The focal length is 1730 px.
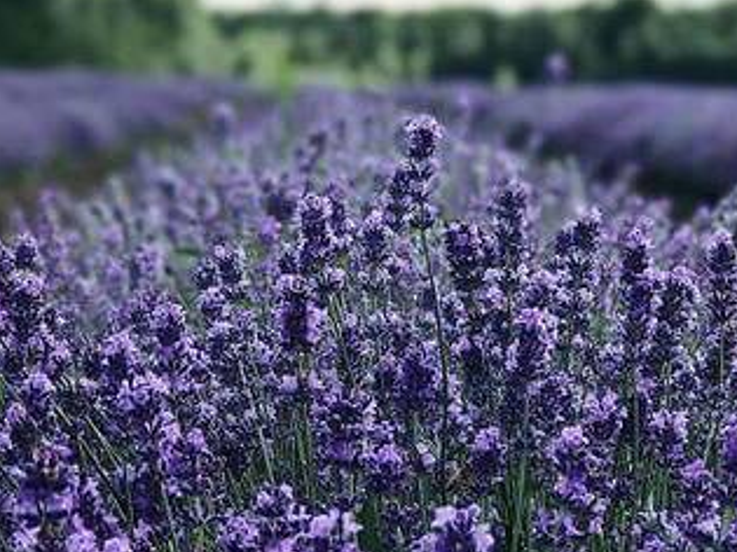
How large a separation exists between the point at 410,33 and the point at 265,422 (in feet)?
229

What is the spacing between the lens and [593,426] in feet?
6.93

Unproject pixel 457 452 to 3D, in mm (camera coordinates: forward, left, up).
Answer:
(2298, -118, -235)

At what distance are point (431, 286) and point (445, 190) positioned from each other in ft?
9.10

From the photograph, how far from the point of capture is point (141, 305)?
2.53 meters

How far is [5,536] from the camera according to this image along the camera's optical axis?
2392mm

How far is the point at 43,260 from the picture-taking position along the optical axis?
319 centimetres

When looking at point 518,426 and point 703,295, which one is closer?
point 518,426

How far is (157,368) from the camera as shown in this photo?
8.03 ft

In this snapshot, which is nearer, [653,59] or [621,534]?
[621,534]

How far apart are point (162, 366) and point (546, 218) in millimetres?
2875

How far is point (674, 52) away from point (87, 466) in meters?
43.8

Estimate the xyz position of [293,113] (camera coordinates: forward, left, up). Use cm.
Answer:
(1037, 45, 98)

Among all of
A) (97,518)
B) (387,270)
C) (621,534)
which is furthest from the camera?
(387,270)

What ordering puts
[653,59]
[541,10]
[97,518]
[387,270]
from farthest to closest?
1. [541,10]
2. [653,59]
3. [387,270]
4. [97,518]

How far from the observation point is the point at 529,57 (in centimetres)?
6266

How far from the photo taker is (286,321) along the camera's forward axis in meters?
2.01

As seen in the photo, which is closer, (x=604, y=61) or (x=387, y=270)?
(x=387, y=270)

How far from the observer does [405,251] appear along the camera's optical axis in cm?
283

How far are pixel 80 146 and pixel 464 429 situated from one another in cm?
1935

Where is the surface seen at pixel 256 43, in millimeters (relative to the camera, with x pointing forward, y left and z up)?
(56108, 3644, 7563)

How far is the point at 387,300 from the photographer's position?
270 centimetres

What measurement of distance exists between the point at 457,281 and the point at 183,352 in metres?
0.35
